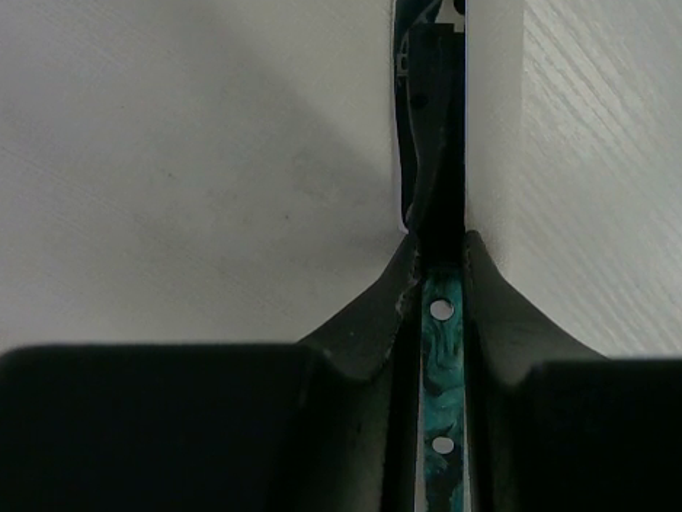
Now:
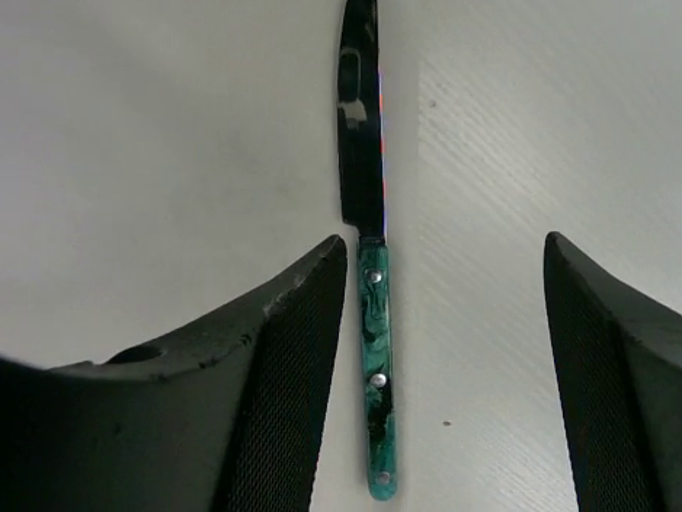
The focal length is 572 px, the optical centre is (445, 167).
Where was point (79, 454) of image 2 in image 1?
on the gripper
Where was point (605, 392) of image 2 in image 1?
on the gripper
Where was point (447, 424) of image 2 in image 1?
hidden
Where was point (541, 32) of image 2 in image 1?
out of view
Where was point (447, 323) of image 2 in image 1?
out of view
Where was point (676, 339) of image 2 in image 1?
on the gripper
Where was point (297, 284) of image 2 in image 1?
on the gripper
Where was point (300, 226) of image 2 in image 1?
[570, 255]
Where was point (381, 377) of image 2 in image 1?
hidden
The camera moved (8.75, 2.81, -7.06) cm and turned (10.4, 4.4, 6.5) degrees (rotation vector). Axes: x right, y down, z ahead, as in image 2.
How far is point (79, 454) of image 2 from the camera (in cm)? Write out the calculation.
Match in image 1: it moves with the camera, so can't triangulate
Estimated depth ≈ 4.7 cm
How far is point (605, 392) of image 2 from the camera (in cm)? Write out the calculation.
Match in image 1: it moves with the camera, so can't triangulate
Estimated depth ≈ 9.0 cm
